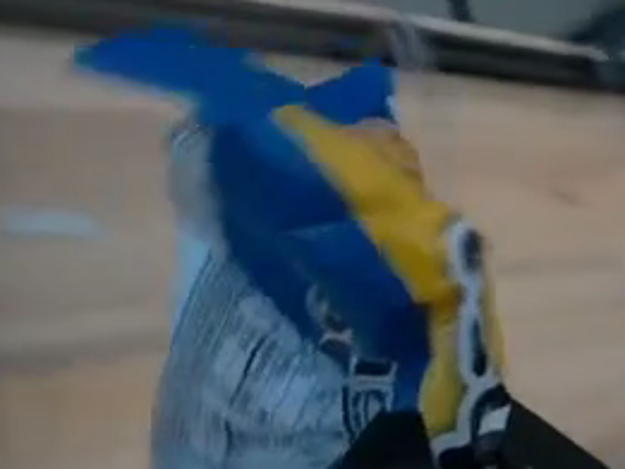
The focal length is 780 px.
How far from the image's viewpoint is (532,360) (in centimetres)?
44.8

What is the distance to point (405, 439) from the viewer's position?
0.085m

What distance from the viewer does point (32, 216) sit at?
325 millimetres

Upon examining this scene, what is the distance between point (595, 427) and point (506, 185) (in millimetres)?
161

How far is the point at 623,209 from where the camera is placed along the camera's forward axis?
1.766 feet

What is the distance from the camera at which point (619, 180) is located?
0.545 meters

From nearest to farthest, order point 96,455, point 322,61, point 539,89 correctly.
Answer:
point 96,455
point 322,61
point 539,89

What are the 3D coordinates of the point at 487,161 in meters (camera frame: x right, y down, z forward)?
(0.109, -0.045, 0.479)

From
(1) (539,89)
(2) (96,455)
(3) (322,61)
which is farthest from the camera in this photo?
(1) (539,89)

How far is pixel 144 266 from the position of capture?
343 millimetres

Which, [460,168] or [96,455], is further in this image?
[460,168]

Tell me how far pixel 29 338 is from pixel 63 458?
0.048m

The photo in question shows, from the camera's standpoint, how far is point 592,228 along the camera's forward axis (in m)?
0.514

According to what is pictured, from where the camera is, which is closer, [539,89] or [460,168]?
[460,168]

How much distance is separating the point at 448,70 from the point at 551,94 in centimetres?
9.5

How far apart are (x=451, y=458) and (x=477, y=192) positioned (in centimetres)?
39.3

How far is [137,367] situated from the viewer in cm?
32.8

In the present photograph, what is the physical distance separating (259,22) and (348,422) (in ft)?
1.093

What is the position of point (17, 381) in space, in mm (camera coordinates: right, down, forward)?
(-112, 57, 304)

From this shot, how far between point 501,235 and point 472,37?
0.415ft

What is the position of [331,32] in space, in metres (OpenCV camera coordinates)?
(0.012, -0.110, 0.435)

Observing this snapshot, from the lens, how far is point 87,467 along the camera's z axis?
306 mm
